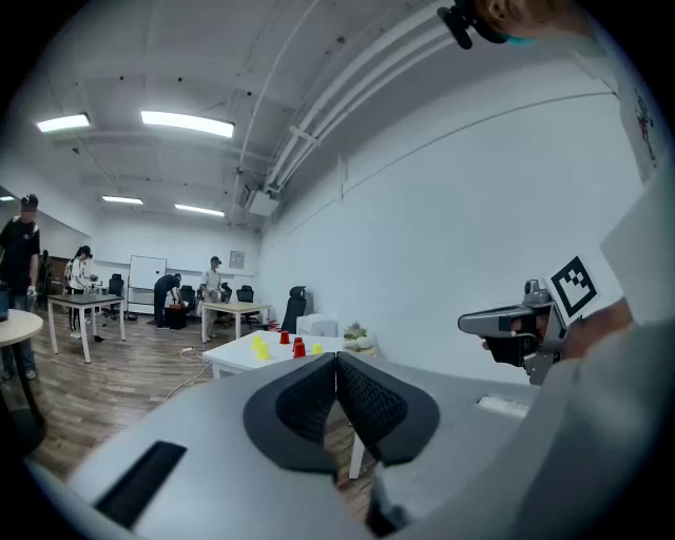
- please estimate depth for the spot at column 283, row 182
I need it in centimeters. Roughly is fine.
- It's about 232 centimeters away.
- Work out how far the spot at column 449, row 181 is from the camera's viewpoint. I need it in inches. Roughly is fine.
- It's 31 inches away.
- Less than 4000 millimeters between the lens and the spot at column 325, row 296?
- yes
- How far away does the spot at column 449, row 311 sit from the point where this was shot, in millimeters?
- Its depth is about 768 millimeters.
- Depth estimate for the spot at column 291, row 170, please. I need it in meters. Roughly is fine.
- 2.04 meters, roughly.
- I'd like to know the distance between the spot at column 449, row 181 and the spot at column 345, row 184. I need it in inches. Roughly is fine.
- The distance is about 44 inches.
